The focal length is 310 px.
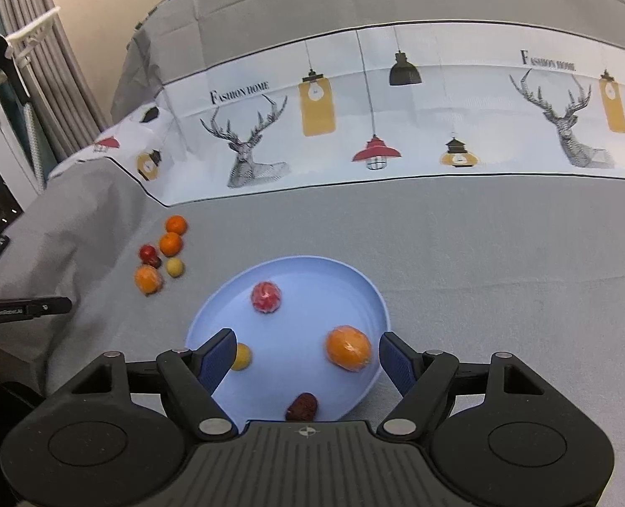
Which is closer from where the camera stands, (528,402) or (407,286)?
(528,402)

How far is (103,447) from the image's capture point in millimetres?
41

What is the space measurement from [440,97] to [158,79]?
59.3 cm

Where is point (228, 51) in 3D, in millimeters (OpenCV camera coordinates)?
(-168, -409, 519)

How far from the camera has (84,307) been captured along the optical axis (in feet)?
1.319

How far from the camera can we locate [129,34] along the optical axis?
26.06 inches

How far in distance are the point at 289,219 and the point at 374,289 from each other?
0.653 ft

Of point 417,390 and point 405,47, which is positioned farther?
point 405,47

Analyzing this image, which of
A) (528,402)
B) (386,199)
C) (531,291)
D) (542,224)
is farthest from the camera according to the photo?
(386,199)

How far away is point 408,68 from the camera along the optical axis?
18.03 inches

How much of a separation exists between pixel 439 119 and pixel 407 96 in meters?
0.067

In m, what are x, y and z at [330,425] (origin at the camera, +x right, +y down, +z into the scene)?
(0.004, 0.036, 0.058)

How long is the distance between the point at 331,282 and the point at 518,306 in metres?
0.195

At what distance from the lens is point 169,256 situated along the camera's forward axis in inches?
17.49

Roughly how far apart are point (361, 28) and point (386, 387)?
56.0 cm

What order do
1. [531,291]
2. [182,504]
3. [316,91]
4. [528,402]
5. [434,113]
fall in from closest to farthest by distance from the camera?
[182,504] < [528,402] < [531,291] < [434,113] < [316,91]

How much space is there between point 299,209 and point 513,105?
1.383 ft

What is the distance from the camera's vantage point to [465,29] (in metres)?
0.397

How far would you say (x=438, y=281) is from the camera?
30.3 cm

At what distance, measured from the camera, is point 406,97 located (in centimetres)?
47.6

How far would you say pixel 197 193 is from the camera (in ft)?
1.875

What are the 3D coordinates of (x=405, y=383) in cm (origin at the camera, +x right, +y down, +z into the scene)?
(3.2, 4.4, 9.7)

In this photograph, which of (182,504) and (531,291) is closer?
(182,504)
